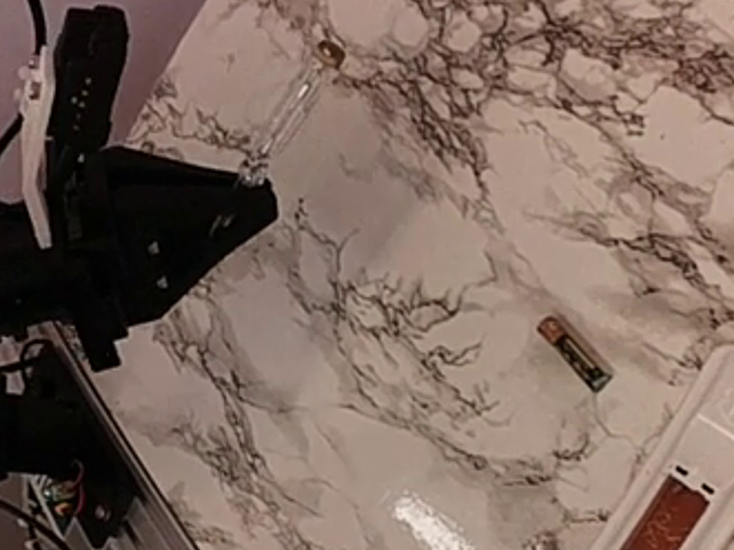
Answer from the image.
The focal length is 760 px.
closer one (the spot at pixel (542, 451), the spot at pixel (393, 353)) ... spot at pixel (542, 451)
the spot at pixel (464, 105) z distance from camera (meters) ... 0.427
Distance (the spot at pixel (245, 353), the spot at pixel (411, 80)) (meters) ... 0.201
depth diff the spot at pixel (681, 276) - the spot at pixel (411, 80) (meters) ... -0.133
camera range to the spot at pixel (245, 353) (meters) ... 0.489
